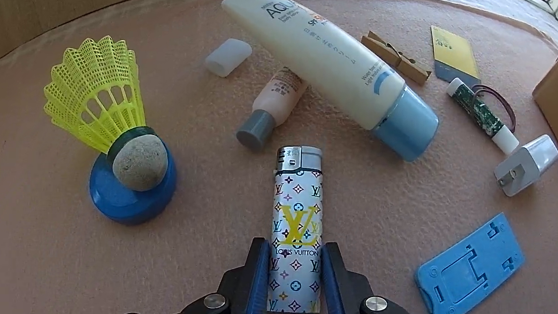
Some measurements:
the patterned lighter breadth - 2 centimeters.
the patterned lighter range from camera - 12 centimeters.
